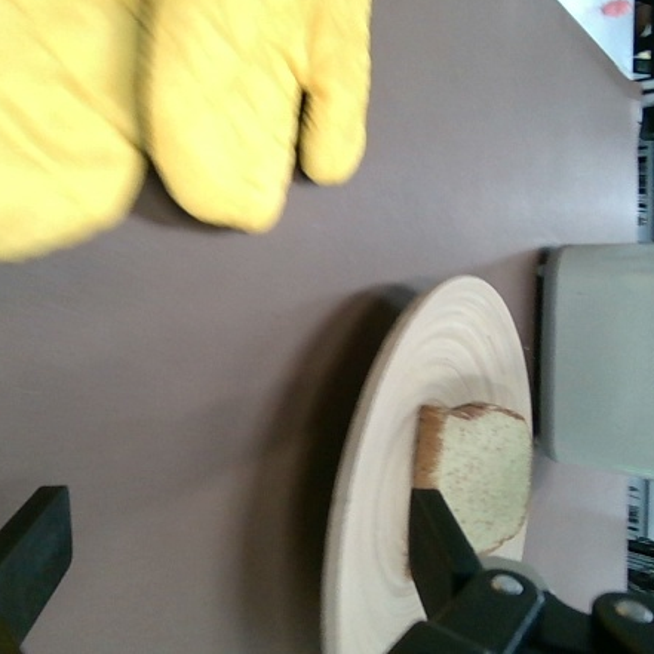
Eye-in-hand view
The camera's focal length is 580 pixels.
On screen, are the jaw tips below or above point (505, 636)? Above
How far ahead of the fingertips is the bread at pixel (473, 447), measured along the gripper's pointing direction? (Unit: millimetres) Approx. 220 millimetres
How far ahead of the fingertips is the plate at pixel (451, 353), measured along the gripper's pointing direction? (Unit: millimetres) Approx. 215 millimetres
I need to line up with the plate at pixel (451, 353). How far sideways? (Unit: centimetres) 12.5 centimetres to the right
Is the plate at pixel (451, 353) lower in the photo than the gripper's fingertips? Nope
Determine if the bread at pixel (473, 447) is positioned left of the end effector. Nope
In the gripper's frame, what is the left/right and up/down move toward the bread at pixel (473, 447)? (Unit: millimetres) 144 millimetres to the right, then 54 millimetres down
